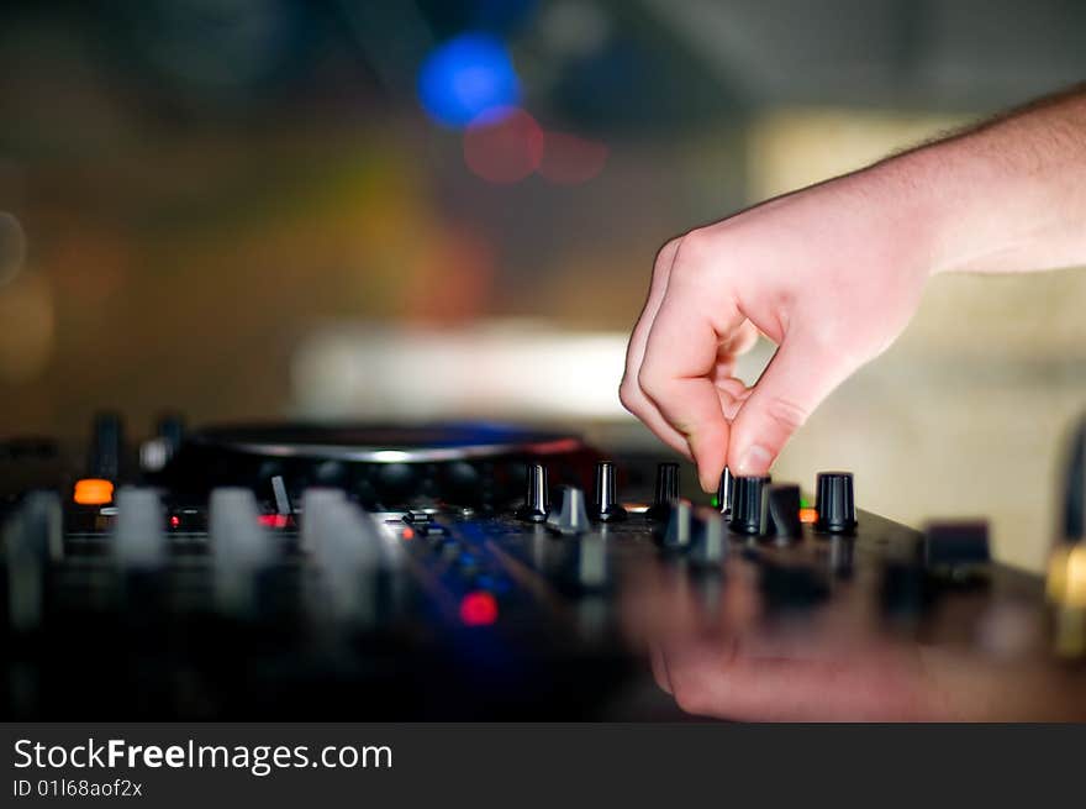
From the black vinyl platter near (378,463) to the spot at pixel (771,256) it is 20.7 cm.
The Euclidean distance from the spot at pixel (913,267) to the spot at pixel (834,355) measures 5.5 cm.
From the viewpoint of this photo, the black vinyl platter near (378,463) is 81.6 cm away.
The spot at pixel (669,684) sits 55.8 cm from the camera.
In camera coordinates, the spot at pixel (771,256) has a depth of 78.6 cm.
The depth of the spot at pixel (913,267) is 79.6 cm.
The z-distance from the camera to the spot at pixel (834,355) is 79.3 cm.
